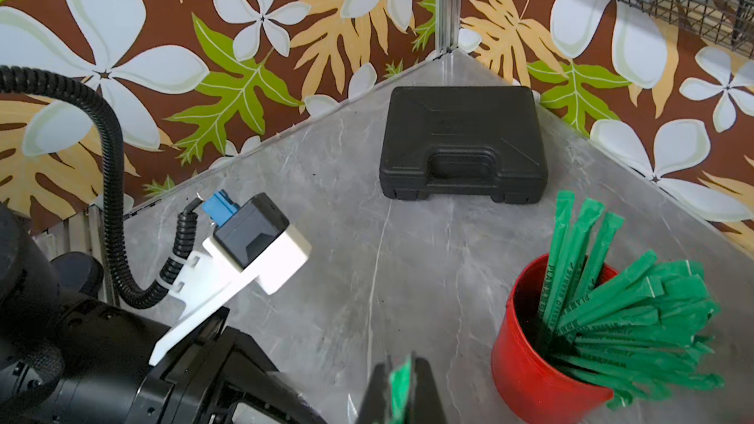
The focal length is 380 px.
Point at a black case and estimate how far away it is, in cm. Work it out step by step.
Position in the image: (463, 135)
Edges: (383, 140), (542, 146)
Span in pixels = √((542 - 383)² + (146 - 140)²) = 159 px
Actual span ≈ 22.7 cm
Distance = focal length · actual span / span in pixels = 380 · 22.7 / 159 = 54.3 cm
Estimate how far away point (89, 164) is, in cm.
58.8
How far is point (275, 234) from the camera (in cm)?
20.7
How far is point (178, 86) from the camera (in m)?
0.60
